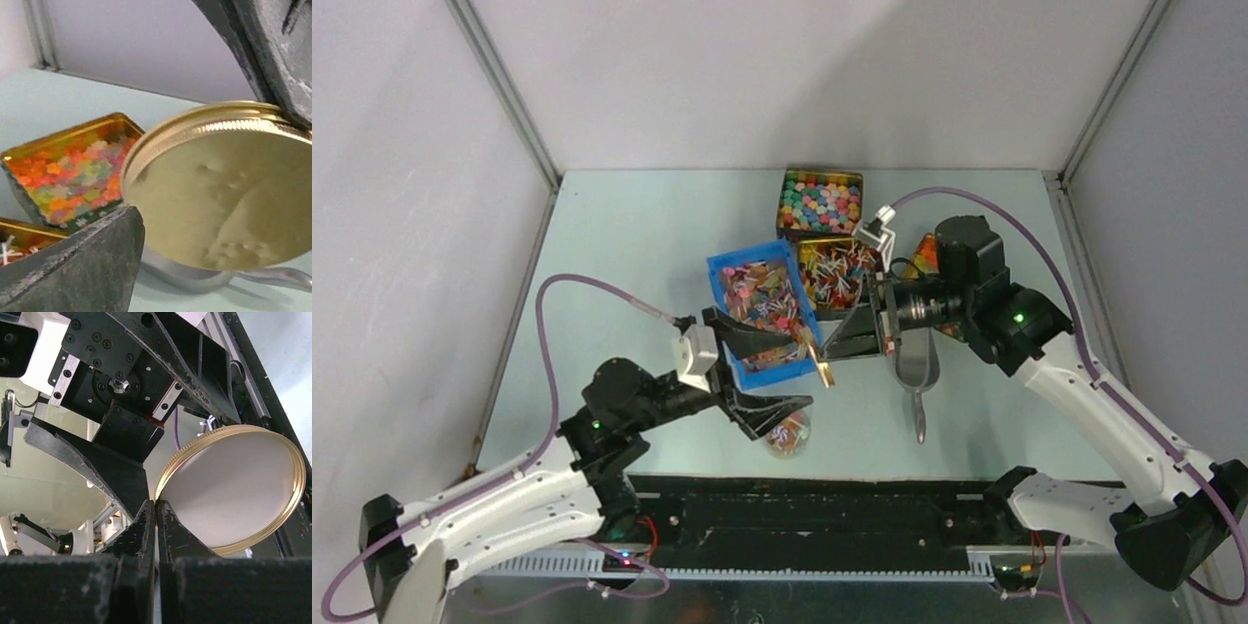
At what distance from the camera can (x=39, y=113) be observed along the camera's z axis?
0.833m

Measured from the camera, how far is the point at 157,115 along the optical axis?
2.617 ft

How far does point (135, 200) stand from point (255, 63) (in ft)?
0.204

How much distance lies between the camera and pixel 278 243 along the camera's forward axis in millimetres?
183

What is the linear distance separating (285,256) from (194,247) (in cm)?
3.9

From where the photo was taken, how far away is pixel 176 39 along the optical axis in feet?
2.848

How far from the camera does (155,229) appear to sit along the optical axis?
0.176 meters

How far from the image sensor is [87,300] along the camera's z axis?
0.375 ft

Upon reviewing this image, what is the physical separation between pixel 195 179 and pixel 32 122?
0.688m

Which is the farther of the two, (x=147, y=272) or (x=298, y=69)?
(x=147, y=272)

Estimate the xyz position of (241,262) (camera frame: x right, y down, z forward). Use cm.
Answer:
(3.5, 4.5, 19.2)

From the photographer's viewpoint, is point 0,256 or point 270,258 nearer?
point 270,258

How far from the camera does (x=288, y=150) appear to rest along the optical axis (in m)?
0.147

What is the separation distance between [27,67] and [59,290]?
91.9 centimetres

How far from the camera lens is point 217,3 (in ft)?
0.557

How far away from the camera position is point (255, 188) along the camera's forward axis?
0.160 meters

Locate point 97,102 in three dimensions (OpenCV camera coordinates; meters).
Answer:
(-0.092, -0.091, 0.847)

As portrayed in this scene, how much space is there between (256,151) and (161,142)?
30 millimetres

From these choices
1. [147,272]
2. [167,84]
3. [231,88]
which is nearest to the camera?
[147,272]

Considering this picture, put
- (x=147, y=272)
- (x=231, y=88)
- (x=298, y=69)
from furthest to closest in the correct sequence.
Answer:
(x=231, y=88)
(x=147, y=272)
(x=298, y=69)

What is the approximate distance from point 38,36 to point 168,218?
0.889 m

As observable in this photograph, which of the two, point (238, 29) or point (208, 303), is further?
point (208, 303)

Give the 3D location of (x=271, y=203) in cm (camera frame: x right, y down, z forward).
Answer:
(4.2, 1.7, 16.6)
